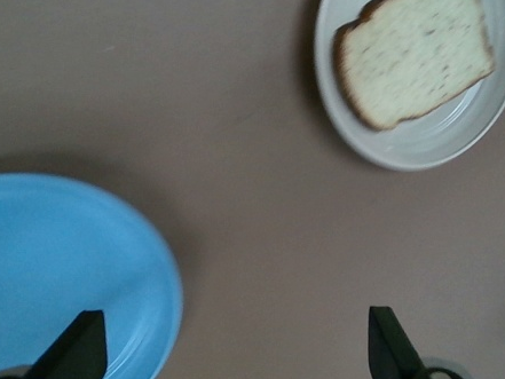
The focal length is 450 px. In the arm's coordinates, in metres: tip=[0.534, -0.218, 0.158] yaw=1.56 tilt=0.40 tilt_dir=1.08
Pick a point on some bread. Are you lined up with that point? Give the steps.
Bread: pixel (416, 42)
Going straight down, the gripper lands at: (170, 179)
Error right in the image ~ 0.194 m
Error up in the image ~ 0.090 m
Image right, in the arm's axes = (cos(yaw), sin(yaw)) = (cos(1.56), sin(1.56)) = (0.011, 1.000)
Image up, in the arm's axes = (-sin(yaw), cos(yaw)) = (-1.000, 0.011)
Move = error right * image right + error up * image up = 0.194 * (0.011, 1.000) + 0.090 * (-1.000, 0.011) = (-0.088, 0.195) m
Target = tip + move = (0.534, -0.218) + (-0.088, 0.195) = (0.446, -0.023) m
Distance to move = sqrt((-0.088)**2 + 0.195**2) = 0.214 m
Lined up (within 0.02 m)? 0.214 >= 0.02, so no
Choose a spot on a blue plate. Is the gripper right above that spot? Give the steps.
Blue plate: pixel (1, 282)
Going straight down, the gripper lands at: (170, 179)
Error right in the image ~ -0.113 m
Error up in the image ~ -0.051 m
Image right, in the arm's axes = (cos(yaw), sin(yaw)) = (cos(1.56), sin(1.56)) = (0.011, 1.000)
Image up, in the arm's axes = (-sin(yaw), cos(yaw)) = (-1.000, 0.011)
Move = error right * image right + error up * image up = -0.113 * (0.011, 1.000) + (-0.051) * (-1.000, 0.011) = (0.050, -0.114) m
Target = tip + move = (0.534, -0.218) + (0.050, -0.114) = (0.584, -0.332) m
Distance to move = sqrt(0.050**2 + (-0.114)**2) = 0.124 m
Lined up (within 0.02 m)? 0.124 >= 0.02, so no
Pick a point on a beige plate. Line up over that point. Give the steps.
Beige plate: pixel (402, 149)
Going straight down, the gripper lands at: (170, 179)
Error right in the image ~ 0.188 m
Error up in the image ~ 0.005 m
Image right, in the arm's axes = (cos(yaw), sin(yaw)) = (cos(1.56), sin(1.56)) = (0.011, 1.000)
Image up, in the arm's axes = (-sin(yaw), cos(yaw)) = (-1.000, 0.011)
Move = error right * image right + error up * image up = 0.188 * (0.011, 1.000) + 0.005 * (-1.000, 0.011) = (-0.003, 0.188) m
Target = tip + move = (0.534, -0.218) + (-0.003, 0.188) = (0.531, -0.030) m
Distance to move = sqrt((-0.003)**2 + 0.188**2) = 0.188 m
Lined up before moving (within 0.02 m)? 0.188 >= 0.02, so no
